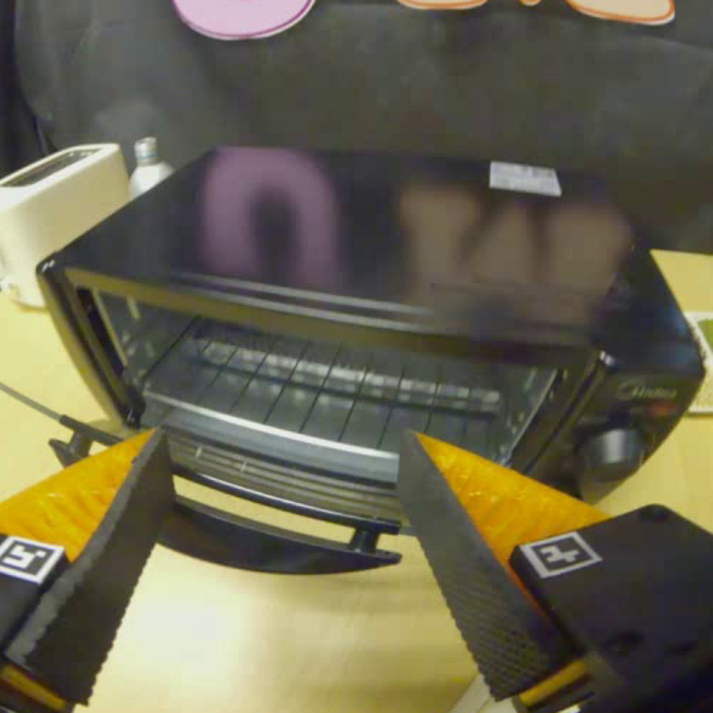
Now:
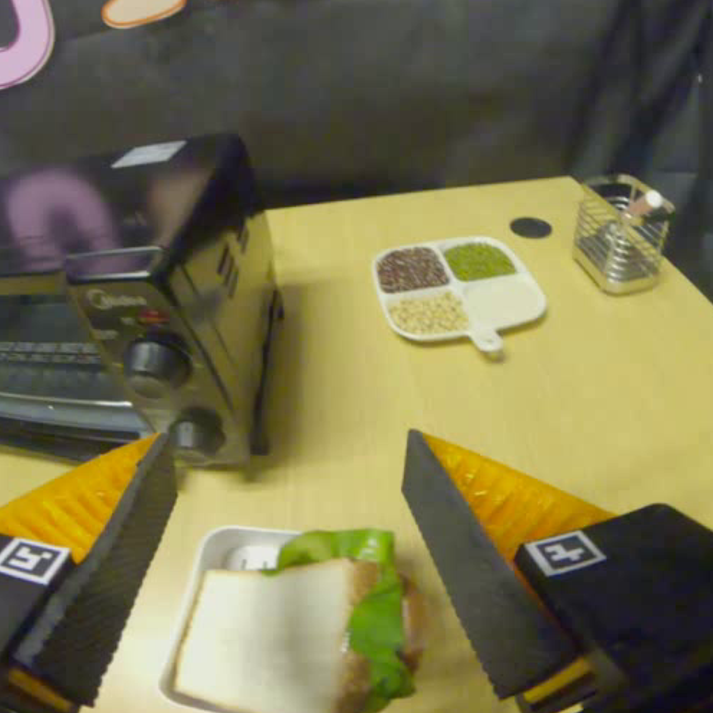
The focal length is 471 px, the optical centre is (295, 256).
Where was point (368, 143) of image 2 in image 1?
[631, 189]
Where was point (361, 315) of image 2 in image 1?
hidden
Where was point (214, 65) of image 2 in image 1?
[503, 72]
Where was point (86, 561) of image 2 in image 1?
on the gripper
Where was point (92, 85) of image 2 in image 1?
[351, 59]
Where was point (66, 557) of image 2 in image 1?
on the gripper
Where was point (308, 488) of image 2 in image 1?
hidden
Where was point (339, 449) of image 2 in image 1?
hidden
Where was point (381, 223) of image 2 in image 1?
hidden
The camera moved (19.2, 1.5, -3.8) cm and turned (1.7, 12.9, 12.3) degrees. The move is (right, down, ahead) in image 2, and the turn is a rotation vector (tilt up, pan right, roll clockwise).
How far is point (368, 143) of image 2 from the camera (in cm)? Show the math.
In image 1: (631, 189)
Lens distortion: too large to triangulate
Depth ~ 63.3 cm
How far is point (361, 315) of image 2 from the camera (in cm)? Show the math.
In image 1: hidden, so can't triangulate
Depth ~ 42.0 cm
